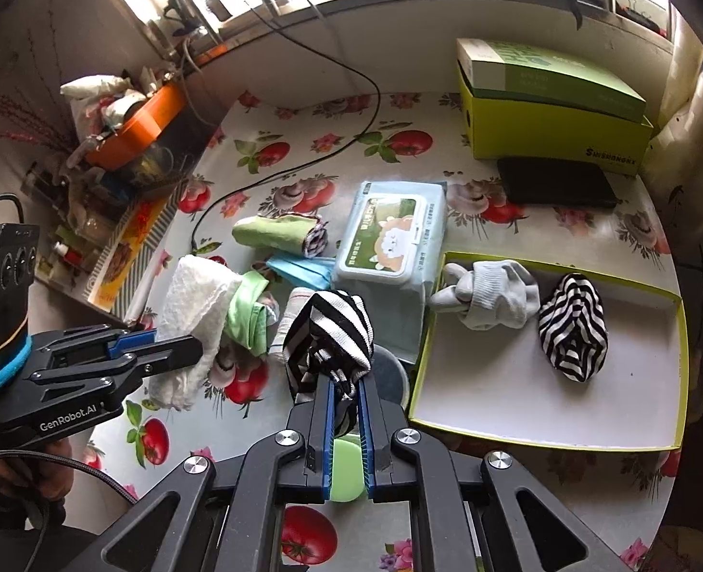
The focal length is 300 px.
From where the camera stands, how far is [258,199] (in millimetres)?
437

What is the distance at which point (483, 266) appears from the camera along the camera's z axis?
0.23 m

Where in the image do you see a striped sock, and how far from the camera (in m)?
(331, 341), 0.116 m

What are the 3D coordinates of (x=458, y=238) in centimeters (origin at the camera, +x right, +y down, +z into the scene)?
(11.6, -5.3, 30.3)

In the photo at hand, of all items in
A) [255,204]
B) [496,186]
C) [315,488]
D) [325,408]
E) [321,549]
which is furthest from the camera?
[255,204]

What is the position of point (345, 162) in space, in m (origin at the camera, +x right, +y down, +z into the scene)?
(-0.007, -0.185, 0.416)

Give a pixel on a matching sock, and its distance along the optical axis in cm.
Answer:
(571, 334), 19.6 cm

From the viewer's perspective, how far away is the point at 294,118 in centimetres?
52.9

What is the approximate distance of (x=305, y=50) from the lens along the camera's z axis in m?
0.41

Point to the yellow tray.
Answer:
(526, 440)

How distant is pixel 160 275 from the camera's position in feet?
1.41

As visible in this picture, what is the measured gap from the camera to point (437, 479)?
59 mm

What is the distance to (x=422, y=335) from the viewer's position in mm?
236

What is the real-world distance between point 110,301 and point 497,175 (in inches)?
29.04

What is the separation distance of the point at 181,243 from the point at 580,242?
0.58 metres

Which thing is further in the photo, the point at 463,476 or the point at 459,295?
the point at 459,295

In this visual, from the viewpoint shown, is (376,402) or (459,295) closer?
(376,402)

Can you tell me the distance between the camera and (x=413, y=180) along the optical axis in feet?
1.18

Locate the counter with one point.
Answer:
(599,488)

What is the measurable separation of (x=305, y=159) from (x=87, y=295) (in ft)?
2.00

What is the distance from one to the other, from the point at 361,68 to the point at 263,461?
1.866 feet
